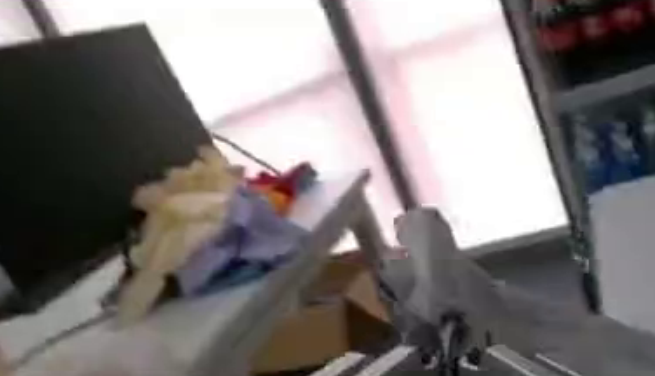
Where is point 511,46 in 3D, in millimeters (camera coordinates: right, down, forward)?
(615, -475, 1859)

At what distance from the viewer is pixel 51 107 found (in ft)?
3.01

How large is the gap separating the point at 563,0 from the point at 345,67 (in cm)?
97.8

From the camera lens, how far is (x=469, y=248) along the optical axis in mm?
2204

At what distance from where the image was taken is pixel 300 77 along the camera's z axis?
87.20 inches

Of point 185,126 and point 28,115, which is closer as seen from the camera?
point 28,115

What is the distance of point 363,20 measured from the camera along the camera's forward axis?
79.73 inches

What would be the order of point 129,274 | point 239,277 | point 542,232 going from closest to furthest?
point 239,277 → point 129,274 → point 542,232

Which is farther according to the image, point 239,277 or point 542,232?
point 542,232

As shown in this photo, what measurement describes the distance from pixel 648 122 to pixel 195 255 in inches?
41.09

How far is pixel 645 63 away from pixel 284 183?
79.5cm

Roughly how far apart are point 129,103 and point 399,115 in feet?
3.99

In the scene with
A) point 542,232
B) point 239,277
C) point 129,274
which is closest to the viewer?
point 239,277

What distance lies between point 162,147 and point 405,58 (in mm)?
1152

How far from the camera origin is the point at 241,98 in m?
2.35

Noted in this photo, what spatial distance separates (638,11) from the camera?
112.7cm

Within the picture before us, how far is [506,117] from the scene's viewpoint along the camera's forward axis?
1958 millimetres

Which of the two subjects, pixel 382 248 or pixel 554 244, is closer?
pixel 382 248

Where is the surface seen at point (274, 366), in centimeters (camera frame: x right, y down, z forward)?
(-18.3, 64.2, 210.1)

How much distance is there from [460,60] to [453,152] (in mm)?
339

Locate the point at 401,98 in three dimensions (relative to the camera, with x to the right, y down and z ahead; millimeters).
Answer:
(274, -325, 2078)

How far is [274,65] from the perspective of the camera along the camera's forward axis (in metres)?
2.24

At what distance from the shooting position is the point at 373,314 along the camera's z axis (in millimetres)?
1988
